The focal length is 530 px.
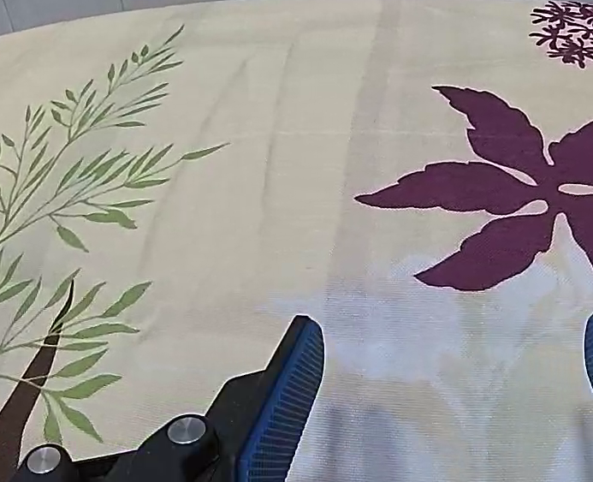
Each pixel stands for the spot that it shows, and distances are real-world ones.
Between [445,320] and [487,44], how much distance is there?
0.172 meters

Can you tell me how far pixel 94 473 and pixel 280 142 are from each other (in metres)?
0.169

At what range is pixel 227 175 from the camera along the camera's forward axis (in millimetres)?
216

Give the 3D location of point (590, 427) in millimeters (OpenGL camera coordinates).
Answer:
(77, -54, -121)

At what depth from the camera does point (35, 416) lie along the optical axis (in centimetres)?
15.7

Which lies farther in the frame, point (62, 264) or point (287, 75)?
point (287, 75)

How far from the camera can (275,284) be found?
0.577 ft

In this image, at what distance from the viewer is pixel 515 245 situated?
0.544 ft

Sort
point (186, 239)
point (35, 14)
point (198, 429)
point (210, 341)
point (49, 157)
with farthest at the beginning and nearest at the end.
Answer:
point (35, 14) → point (49, 157) → point (186, 239) → point (210, 341) → point (198, 429)

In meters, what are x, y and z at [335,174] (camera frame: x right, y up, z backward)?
(0.015, 0.026, -0.205)

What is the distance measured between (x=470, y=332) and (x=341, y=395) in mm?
43

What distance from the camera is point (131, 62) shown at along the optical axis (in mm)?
307

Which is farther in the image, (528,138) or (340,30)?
(340,30)

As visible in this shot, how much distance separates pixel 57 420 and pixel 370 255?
12.2cm

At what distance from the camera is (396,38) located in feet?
0.885

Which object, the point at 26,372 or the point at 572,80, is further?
the point at 572,80

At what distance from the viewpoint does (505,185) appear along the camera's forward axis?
0.185m

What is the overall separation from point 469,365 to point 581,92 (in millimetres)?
154

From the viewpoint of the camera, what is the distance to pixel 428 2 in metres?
0.296

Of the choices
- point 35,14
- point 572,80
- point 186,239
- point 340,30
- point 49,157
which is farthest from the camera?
point 35,14

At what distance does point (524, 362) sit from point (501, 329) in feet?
0.043

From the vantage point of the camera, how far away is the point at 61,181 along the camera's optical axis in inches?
9.32

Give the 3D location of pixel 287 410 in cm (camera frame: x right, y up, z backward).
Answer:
(-0.3, -3.1, -9.5)
